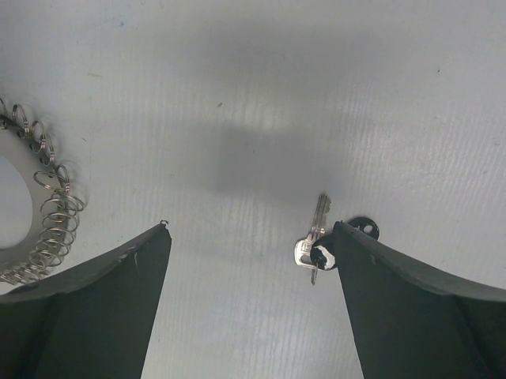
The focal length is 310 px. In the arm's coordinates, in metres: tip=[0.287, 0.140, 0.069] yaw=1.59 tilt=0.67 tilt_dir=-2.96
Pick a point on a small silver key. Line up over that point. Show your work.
Small silver key: pixel (303, 246)
Where the gripper would land: (263, 201)
Error right in the image ~ 0.026 m
Error up in the image ~ -0.032 m
Image right, in the arm's axes = (cos(yaw), sin(yaw)) = (cos(1.59), sin(1.59)) = (-0.019, 1.000)
Image up, in the arm's axes = (-sin(yaw), cos(yaw)) = (-1.000, -0.019)
Move = error right * image right + error up * image up = 0.026 * (-0.019, 1.000) + (-0.032) * (-1.000, -0.019) = (0.032, 0.027) m
Goal = tip + move = (0.287, 0.140) + (0.032, 0.027) = (0.319, 0.167) m
Distance to move = sqrt(0.032**2 + 0.027**2) = 0.042 m
Already lined up (within 0.02 m)? 0.042 >= 0.02, so no
